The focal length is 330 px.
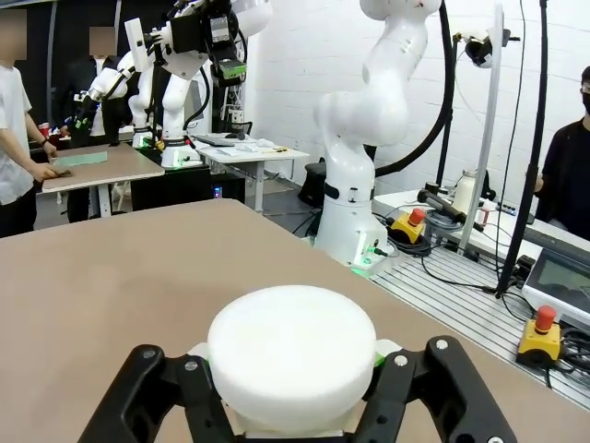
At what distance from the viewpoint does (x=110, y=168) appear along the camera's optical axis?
1521 millimetres

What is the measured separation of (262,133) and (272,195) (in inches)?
43.36

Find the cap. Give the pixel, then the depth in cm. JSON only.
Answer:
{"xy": [292, 353], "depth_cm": 10.4}

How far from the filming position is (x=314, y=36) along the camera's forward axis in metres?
3.310

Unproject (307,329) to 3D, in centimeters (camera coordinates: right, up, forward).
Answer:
(0.5, -3.6, 11.5)

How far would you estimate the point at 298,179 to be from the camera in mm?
4219

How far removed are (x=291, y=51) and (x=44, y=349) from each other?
4.047 m

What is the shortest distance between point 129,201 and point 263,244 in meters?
2.536

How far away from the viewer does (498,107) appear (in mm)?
2048

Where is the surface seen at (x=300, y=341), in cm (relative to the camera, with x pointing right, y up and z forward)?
(0.2, -3.9, 11.0)

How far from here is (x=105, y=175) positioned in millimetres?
1407

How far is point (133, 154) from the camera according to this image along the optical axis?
6.065 feet

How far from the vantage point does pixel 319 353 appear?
10.4 centimetres

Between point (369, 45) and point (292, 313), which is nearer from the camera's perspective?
point (292, 313)

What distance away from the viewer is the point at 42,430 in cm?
18.2

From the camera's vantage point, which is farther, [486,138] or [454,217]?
[454,217]

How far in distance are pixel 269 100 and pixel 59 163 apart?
3029 mm
